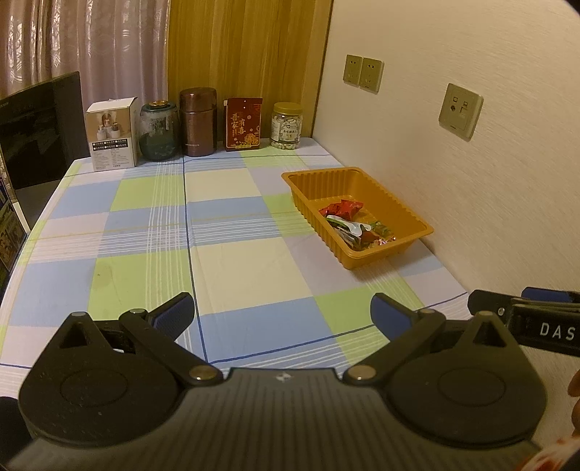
Along the camera's viewing axis, the spot at pixel (402, 447) is 0.03 m out.
The segment joining the spot at pixel (220, 226) and the spot at pixel (369, 283) has a length of 0.30 m.
The spot at pixel (502, 333) is at a depth of 0.06 m.
In camera coordinates, the spot at pixel (496, 167) has a depth of 0.35 m.
The spot at pixel (354, 46) is at a depth of 0.63 m.
The range from the camera to the spot at pixel (272, 104) is 0.84 m.
The depth at the spot at pixel (369, 283) is 0.44 m.
The distance of the spot at pixel (496, 167) from the spot at pixel (502, 333) is about 0.43 m.
